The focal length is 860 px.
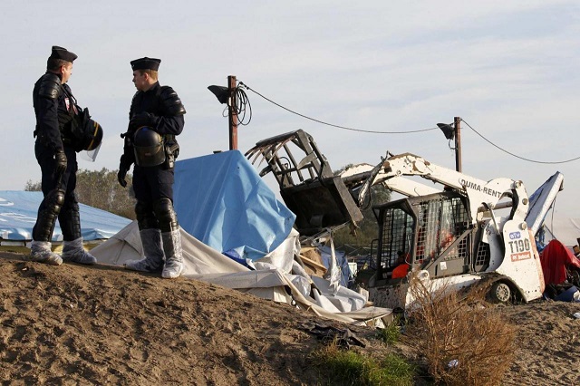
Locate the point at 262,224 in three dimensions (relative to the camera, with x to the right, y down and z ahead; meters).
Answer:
(-0.39, 0.44, 12.07)

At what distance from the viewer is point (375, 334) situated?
8.18 meters

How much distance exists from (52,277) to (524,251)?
9.49 meters

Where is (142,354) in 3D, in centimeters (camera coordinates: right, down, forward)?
(-117, 128, 679)

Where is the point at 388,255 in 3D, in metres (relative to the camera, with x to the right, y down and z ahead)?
(1.65, 1.04, 14.41)

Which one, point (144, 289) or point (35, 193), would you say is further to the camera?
point (35, 193)

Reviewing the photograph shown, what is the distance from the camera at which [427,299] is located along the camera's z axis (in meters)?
7.90

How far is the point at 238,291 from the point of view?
9227 mm

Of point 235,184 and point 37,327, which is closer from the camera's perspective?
point 37,327

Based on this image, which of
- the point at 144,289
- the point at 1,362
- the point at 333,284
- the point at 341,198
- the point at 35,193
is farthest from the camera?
the point at 35,193

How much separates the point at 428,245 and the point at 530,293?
2.22 m

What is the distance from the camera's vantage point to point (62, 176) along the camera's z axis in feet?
26.3

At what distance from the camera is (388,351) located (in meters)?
7.81

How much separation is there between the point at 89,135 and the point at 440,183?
7.92 metres

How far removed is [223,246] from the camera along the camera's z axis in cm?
1177

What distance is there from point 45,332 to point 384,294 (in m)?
7.69

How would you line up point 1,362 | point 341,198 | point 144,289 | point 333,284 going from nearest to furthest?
point 1,362, point 144,289, point 333,284, point 341,198

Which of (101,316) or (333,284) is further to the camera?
(333,284)

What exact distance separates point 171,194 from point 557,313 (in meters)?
5.89

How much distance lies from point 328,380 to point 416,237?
688 centimetres

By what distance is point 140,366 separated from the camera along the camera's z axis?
6.59 m

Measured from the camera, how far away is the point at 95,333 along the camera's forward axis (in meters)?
6.95

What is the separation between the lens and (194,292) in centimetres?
809
